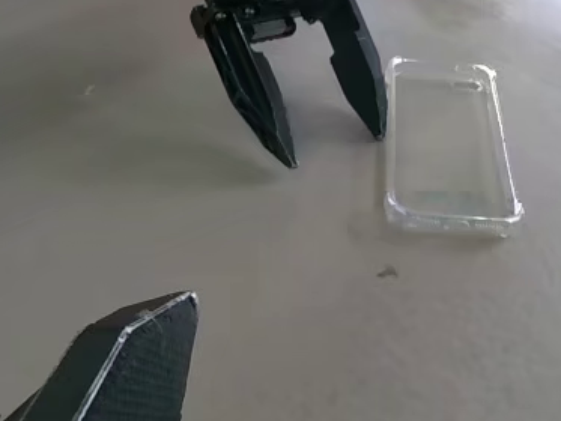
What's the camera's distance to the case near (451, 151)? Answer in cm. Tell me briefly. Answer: Somewhere near 28.3 centimetres.
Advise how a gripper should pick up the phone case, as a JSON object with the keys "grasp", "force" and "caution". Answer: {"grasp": "pinch one raised side rim, or close across the two long sides if the jaws open wide enough", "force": "gentle", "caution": "it is see-through, so its edges can be hard to detect, and it may flex when squeezed"}
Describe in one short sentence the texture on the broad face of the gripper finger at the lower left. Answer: It has a fine, ridged, grid-like texture.
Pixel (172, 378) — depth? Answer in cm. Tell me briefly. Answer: Close to 8.9 centimetres.
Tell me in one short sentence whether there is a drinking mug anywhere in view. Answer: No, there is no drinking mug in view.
